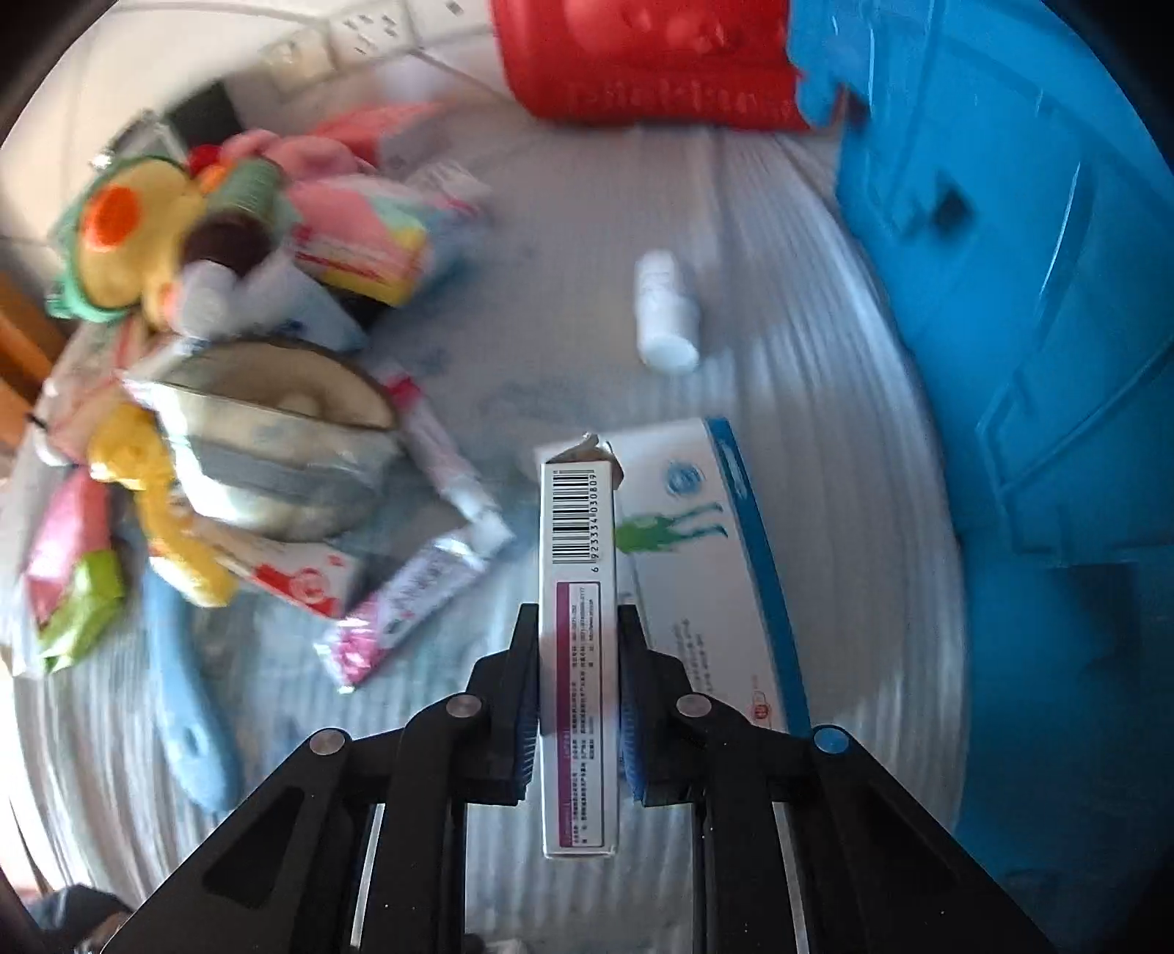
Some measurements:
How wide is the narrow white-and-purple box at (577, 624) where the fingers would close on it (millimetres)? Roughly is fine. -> 18 mm.
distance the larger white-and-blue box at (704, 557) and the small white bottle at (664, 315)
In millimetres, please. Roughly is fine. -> 97 mm.
